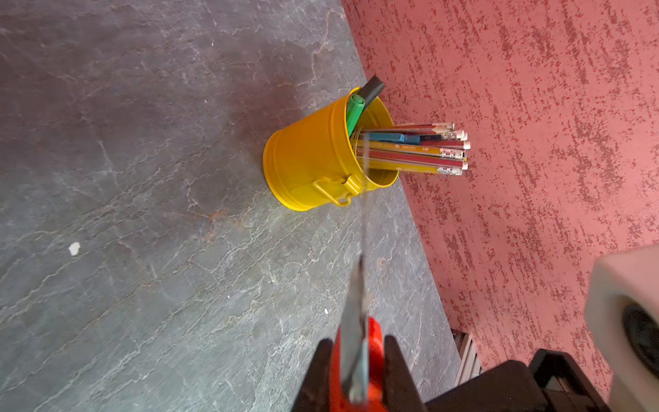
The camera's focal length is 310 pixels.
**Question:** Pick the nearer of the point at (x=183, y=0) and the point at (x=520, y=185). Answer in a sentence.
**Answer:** Between the point at (x=183, y=0) and the point at (x=520, y=185), the one that comes first in depth is the point at (x=183, y=0).

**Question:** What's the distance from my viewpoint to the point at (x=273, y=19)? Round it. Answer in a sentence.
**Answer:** From the viewpoint of this photo, the point at (x=273, y=19) is 38 cm away.

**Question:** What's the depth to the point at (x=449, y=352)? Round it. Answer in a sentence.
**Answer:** Looking through the camera, the point at (x=449, y=352) is about 57 cm away.

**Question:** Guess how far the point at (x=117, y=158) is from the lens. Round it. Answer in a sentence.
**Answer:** Looking through the camera, the point at (x=117, y=158) is about 24 cm away.

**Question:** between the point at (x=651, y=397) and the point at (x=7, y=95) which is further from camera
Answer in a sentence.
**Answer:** Of the point at (x=651, y=397) and the point at (x=7, y=95), the one with the larger depth is the point at (x=7, y=95).

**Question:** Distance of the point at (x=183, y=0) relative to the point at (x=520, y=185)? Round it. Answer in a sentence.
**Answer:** Measured point to point, the point at (x=520, y=185) and the point at (x=183, y=0) are 53 cm apart.

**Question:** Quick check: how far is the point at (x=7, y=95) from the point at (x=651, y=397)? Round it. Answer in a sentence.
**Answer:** From the point at (x=7, y=95) to the point at (x=651, y=397) it is 33 cm.

